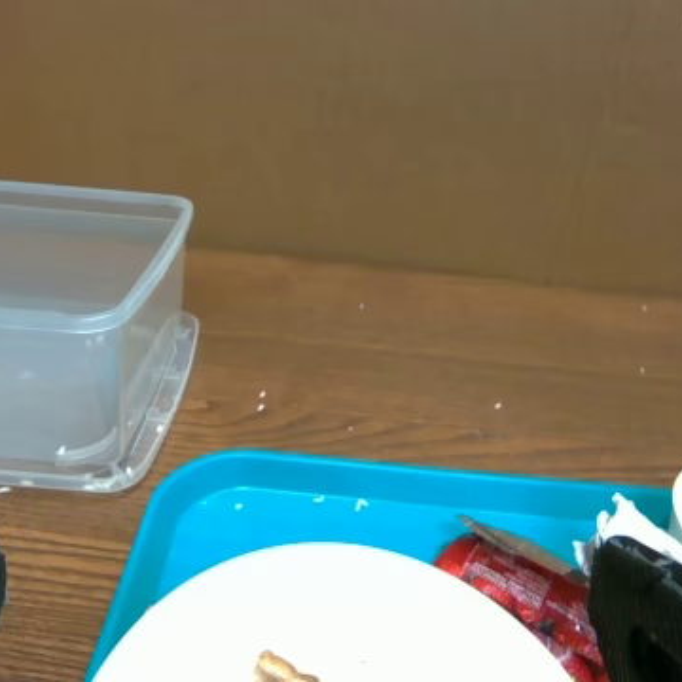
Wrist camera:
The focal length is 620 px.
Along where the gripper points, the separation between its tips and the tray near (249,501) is 7.4 in.
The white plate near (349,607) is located 7.3 in from the end effector's fingertips.
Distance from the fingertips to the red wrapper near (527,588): 8.7 in.
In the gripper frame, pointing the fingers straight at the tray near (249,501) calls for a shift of 1.0 in to the left and 5.8 in down.
